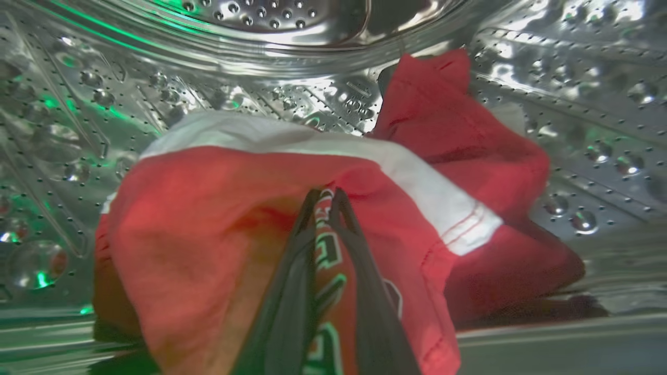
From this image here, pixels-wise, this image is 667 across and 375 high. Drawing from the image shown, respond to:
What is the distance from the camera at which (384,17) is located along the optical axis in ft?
0.850

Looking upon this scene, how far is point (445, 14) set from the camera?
25.5cm
